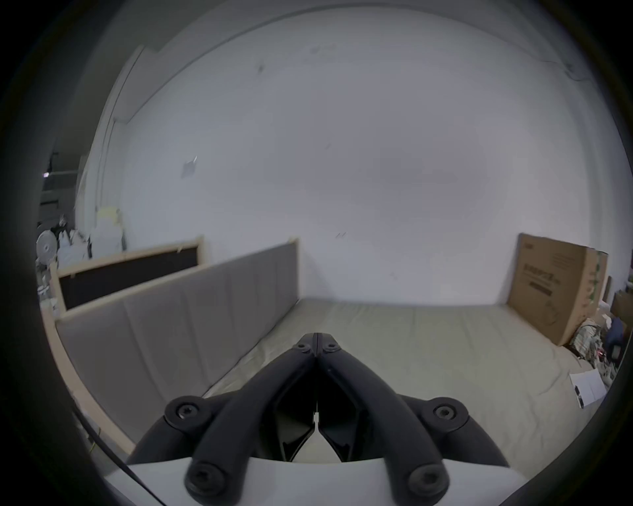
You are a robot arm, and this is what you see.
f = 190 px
[request] What is the true 3D distance from point column 247, row 314 to point column 423, row 116? In centimeters, please. Just the number.
[reply] 143
[request] What's the depth of point column 344, row 164 in this frame? In centimeters, please. Just the number.
[reply] 103
[request] Checking: how far is point column 316, row 253 from point column 344, row 164? In centimeters, please. Just the number.
[reply] 57
[request] How much extra distance from the camera does point column 263, row 217 have compared with point column 247, row 314? In centimeters, please. Just the number.
[reply] 57
[request] Which is the far one, point column 247, row 202 or point column 443, row 302?
[reply] point column 247, row 202
[request] camera to point column 316, row 253 distance pls
In centimeters, please. Just the number.
[reply] 117
[request] Tell me the distance from the viewpoint to point column 423, row 116. In centimeters, please. Just the number.
[reply] 82
[request] Estimate the real-world distance between point column 247, row 202 and point column 263, row 217. In centimeters, please. Just the number.
[reply] 19
